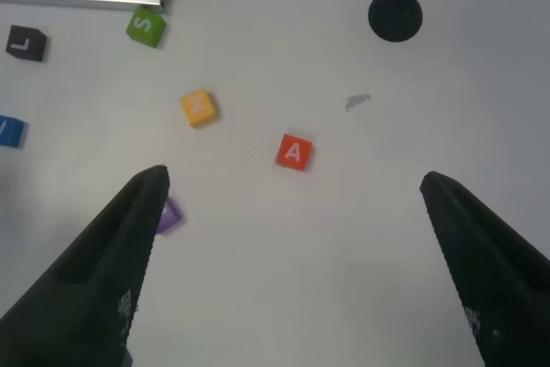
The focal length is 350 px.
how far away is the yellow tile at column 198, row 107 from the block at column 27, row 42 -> 19.2 cm
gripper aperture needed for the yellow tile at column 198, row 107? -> 3.0 cm
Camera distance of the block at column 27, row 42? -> 35.2 cm
